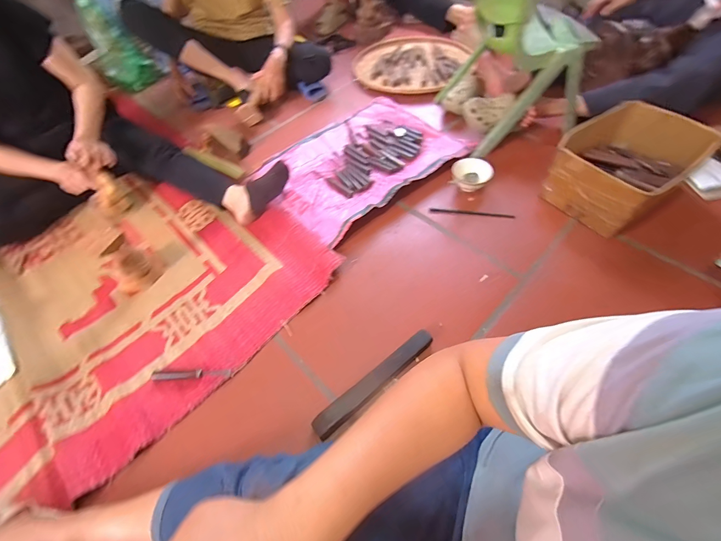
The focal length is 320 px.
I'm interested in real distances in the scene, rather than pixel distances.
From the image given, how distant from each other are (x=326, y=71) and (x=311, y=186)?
0.67m

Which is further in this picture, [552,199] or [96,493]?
[552,199]

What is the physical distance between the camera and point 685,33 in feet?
3.03

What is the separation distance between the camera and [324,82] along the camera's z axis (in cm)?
134.5

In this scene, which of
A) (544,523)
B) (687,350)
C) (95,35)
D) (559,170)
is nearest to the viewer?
(687,350)

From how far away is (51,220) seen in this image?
1.03 metres

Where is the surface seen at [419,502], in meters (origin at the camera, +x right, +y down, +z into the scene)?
(0.075, 0.294, 0.411)

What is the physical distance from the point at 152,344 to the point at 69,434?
219mm

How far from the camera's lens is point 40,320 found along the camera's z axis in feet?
2.70

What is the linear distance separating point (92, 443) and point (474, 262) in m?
0.93

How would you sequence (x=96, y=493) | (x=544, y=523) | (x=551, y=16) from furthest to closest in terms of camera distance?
(x=551, y=16) → (x=96, y=493) → (x=544, y=523)

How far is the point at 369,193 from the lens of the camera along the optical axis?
0.97 metres

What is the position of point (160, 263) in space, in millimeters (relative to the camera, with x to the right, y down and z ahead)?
(-559, -21, 908)

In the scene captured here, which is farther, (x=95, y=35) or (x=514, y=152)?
(x=95, y=35)

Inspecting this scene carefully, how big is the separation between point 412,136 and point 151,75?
1.26m

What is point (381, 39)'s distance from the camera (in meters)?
1.53

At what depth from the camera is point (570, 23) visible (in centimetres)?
90.0

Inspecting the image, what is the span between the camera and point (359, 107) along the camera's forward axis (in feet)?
4.07

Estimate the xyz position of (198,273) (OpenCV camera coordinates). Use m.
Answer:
(-0.435, 0.008, 0.874)

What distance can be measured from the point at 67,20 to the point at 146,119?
54.1 centimetres

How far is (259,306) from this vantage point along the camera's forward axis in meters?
0.81

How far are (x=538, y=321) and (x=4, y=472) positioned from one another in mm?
1121
